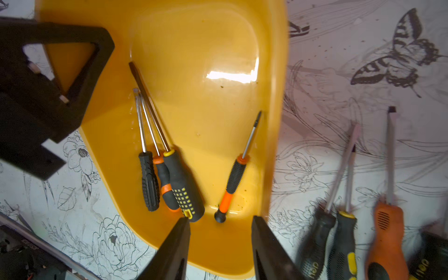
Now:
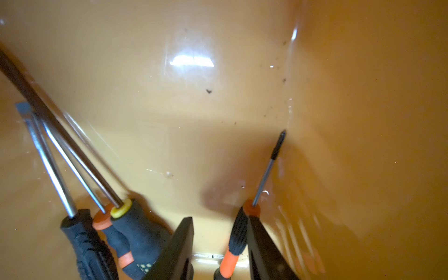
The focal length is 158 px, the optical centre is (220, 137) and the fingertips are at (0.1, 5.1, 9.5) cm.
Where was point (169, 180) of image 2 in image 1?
[197, 138]
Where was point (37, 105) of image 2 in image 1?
[142, 90]
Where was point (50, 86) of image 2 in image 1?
[148, 82]
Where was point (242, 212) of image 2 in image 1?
[237, 162]
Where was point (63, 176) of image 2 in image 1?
[144, 130]
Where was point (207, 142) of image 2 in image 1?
[218, 115]
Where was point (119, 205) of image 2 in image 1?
[168, 150]
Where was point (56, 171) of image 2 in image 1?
[141, 126]
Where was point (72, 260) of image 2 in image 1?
[139, 179]
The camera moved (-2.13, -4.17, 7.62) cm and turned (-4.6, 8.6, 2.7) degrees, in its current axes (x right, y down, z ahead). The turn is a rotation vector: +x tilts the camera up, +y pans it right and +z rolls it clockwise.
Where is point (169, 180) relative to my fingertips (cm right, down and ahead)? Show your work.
Match in image 1: (197, 138)
Lens distortion: small
Corrected for the turn = (197, 138) rotated by (4.6, -8.6, -2.7) degrees = (172, 127)
Shift in y = 127 - 180 = -53 px
Pixels from centre = 127 - 137 = -10 px
Depth = (focal length * move down - pixels from centre * move ahead) / shift = (158 * (-4.17) - (-10) * 7.62) / (-53) = (-658.86 - (-76.2)) / (-53) = -582.66 / (-53) = 11.0 cm
Right of the camera ~ -3.5 cm
Down from the camera ~ 2.8 cm
Offset = (right, down, depth) - fingertips = (-3.5, 2.8, 11.0) - (0.1, 5.1, 9.5) = (-3.6, -2.3, 1.5) cm
Between the fingers? no
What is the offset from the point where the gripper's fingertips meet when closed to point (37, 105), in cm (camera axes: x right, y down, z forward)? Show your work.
Match in image 1: (142, 90)
Lens distortion: small
Corrected for the turn = (142, 90) rotated by (4.6, -8.6, -2.7) degrees = (104, 75)
Shift in x = 104 - 37 = 67 px
Pixels from centre = 104 - 220 = -116 px
Depth = (focal length * move right - pixels from centre * move ahead) / shift = (158 * (-2.13) - (-116) * 7.62) / 67 = (-336.54 - (-883.92)) / 67 = 547.38 / 67 = 8.2 cm
Right of the camera ~ -9.5 cm
Down from the camera ~ -1.5 cm
Offset = (right, down, depth) - fingertips = (-9.5, -1.5, 8.2) - (0.1, 5.1, 9.5) = (-9.6, -6.6, -1.3) cm
Between the fingers? no
